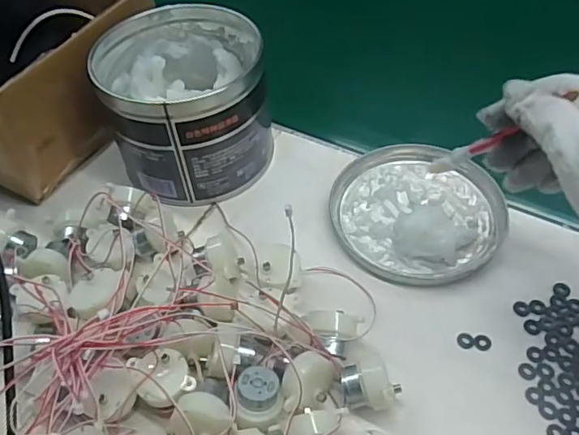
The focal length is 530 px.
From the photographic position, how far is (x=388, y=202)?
0.42m

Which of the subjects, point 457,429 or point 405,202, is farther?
point 405,202

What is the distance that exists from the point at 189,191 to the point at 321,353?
0.17 meters

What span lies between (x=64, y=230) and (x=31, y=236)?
29mm

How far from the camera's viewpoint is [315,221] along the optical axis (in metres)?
0.42

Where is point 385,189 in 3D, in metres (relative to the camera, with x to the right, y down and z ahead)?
(0.078, -0.023, 0.431)

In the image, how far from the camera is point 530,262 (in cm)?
37.8

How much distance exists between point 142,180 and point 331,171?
15.3 cm

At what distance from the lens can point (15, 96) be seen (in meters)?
0.38

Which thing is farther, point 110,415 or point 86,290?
point 86,290

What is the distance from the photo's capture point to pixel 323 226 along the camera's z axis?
413mm

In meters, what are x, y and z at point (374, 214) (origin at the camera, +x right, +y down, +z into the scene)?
(0.066, -0.002, 0.416)

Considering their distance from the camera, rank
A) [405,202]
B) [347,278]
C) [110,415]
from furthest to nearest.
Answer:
[405,202] → [347,278] → [110,415]

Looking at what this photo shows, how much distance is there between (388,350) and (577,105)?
0.18 metres

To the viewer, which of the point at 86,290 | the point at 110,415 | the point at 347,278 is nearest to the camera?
the point at 110,415

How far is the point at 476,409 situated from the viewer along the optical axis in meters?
0.32

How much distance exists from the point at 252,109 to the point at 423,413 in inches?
9.59

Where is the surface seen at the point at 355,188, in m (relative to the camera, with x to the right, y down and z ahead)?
(0.053, -0.023, 0.430)

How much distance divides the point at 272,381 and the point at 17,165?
0.843ft

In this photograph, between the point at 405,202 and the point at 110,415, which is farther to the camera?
the point at 405,202

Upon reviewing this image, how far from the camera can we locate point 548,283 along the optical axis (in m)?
0.37

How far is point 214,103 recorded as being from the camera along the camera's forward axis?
38.7 centimetres

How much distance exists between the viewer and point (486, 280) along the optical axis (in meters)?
0.37
